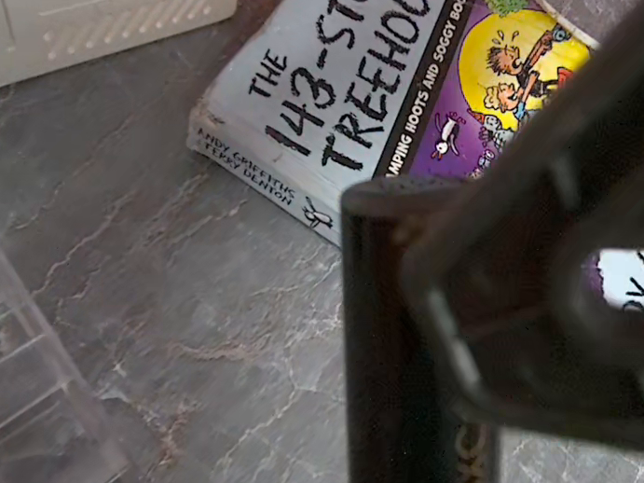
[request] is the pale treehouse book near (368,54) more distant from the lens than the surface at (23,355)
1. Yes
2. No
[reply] 1
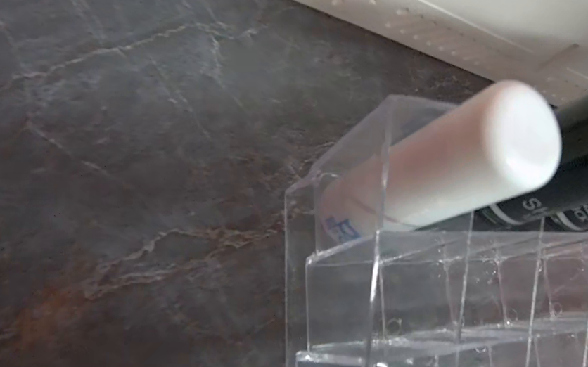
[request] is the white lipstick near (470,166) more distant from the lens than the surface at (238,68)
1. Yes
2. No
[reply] 2
